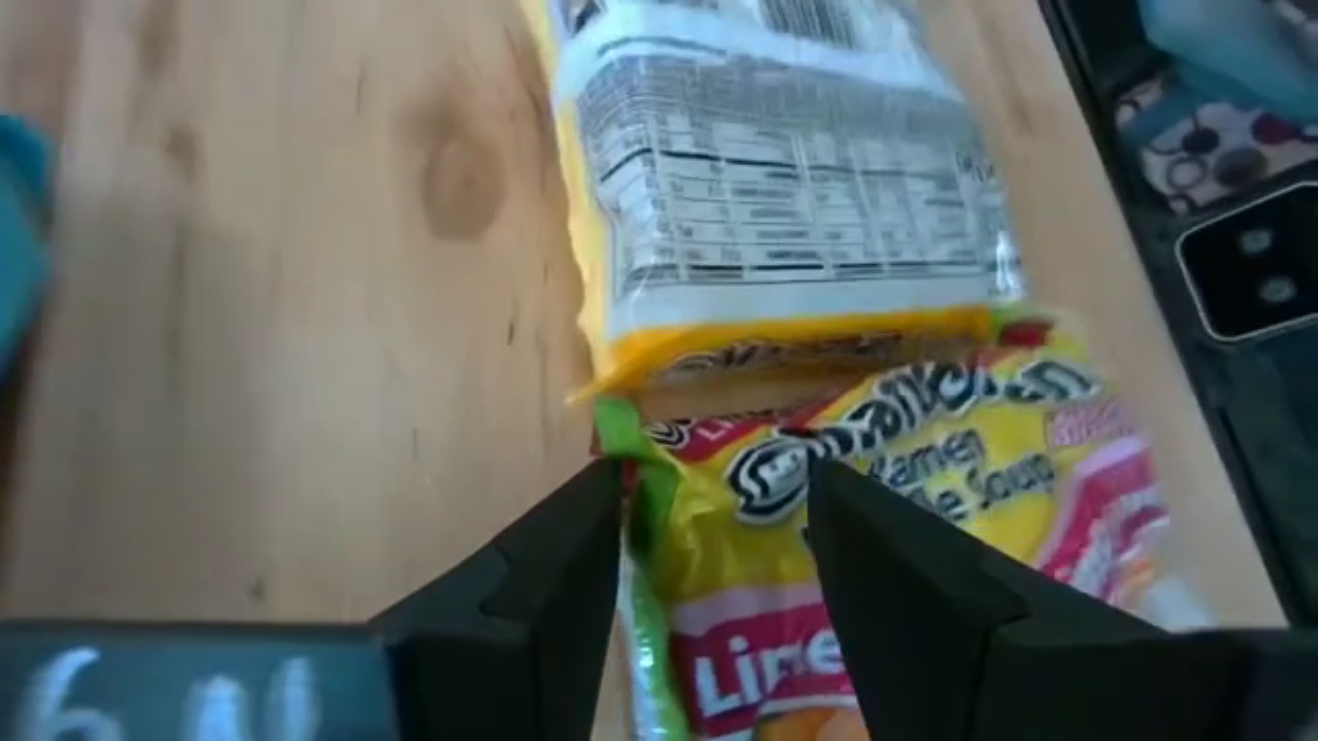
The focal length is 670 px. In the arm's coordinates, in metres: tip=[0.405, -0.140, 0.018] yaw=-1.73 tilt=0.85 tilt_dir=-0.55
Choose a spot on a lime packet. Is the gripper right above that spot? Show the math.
Lime packet: at (981, 457)
Where the gripper would land: (725, 492)
Offset right in the image ≈ 0.055 m
Offset up in the image ≈ 0.012 m
Image right, in the arm's axes = (cos(yaw), sin(yaw)) = (cos(-1.73), sin(-1.73)) = (-0.159, -0.987)
Image up, in the arm's axes = (-sin(yaw), cos(yaw)) = (0.987, -0.159)
Move = offset right * image right + offset up * image up = 0.055 * (-0.159, -0.987) + 0.012 * (0.987, -0.159) = (0.003, -0.056) m
Goal = tip + move = (0.405, -0.140) + (0.003, -0.056) = (0.408, -0.196) m
Length of the move = sqrt(0.003^2 + (-0.056)^2) = 0.056 m
Lined up (within 0.02 m)? 0.056 >= 0.02, so no
